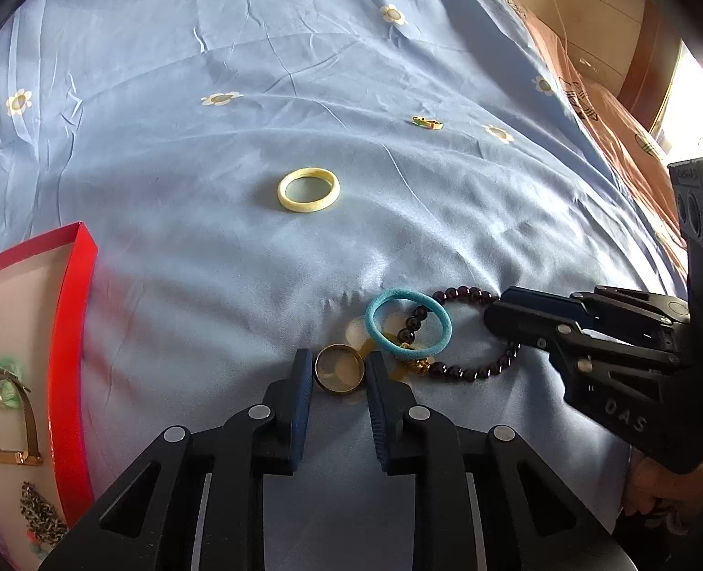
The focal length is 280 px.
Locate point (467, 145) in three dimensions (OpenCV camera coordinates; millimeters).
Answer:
(110, -131, 227)

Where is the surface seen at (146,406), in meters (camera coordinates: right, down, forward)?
(-0.092, 0.055, 0.094)

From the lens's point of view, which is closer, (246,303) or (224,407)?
(224,407)

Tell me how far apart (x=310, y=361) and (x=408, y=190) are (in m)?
0.131

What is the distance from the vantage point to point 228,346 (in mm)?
118

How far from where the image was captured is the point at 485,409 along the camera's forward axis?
0.366 ft

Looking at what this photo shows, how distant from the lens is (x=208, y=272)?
136 millimetres

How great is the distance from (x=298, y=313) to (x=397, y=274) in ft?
0.186

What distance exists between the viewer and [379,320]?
5.32 inches

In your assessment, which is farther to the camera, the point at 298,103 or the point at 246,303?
the point at 298,103

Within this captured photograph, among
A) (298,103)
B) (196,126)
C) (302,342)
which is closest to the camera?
(302,342)

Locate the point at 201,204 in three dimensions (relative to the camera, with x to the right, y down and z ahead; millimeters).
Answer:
(-97, -54, 162)

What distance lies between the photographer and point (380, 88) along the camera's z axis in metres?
0.296

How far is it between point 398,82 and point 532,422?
0.408m

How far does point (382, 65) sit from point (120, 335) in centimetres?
43.8

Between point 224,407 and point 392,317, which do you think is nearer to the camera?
point 224,407

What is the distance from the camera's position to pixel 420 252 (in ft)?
0.525

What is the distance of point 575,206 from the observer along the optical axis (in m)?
0.223

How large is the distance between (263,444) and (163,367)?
74mm

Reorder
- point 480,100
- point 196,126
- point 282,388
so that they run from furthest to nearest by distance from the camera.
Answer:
point 480,100
point 196,126
point 282,388

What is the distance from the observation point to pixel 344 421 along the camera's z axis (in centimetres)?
10.6

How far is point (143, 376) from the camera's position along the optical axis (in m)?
0.102

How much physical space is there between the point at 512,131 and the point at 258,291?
0.405 meters
